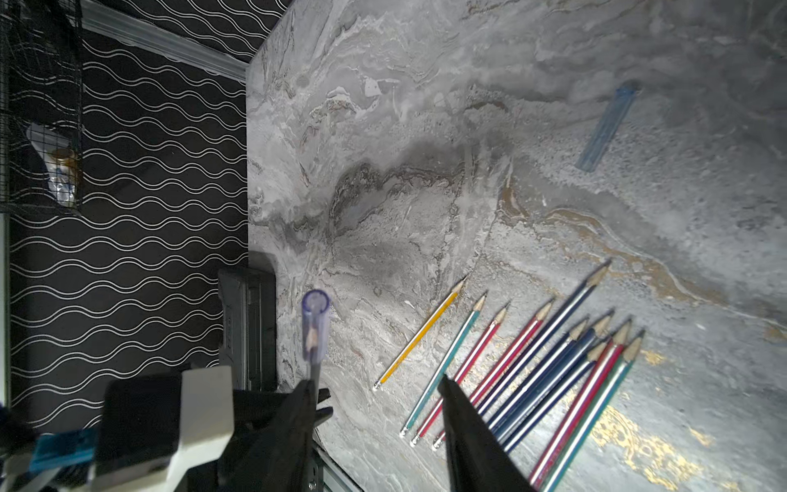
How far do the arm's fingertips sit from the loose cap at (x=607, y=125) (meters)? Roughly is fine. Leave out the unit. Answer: 0.21
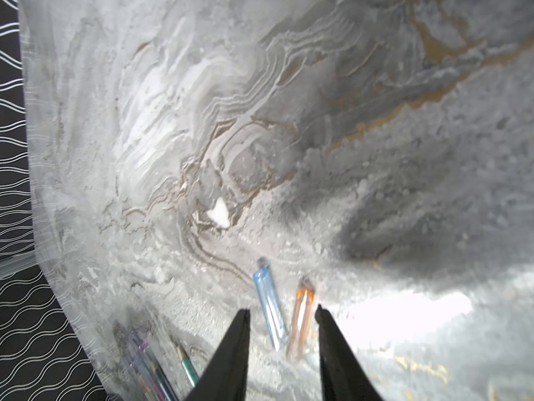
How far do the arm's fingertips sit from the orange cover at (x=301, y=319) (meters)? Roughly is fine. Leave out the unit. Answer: 0.04
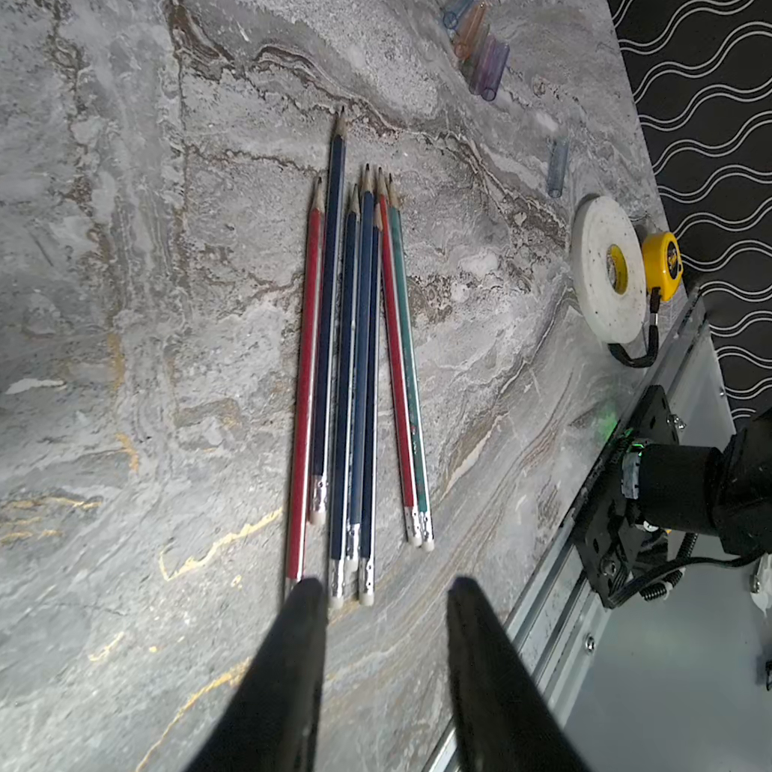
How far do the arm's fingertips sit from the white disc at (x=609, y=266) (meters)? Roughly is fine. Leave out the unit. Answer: 0.41
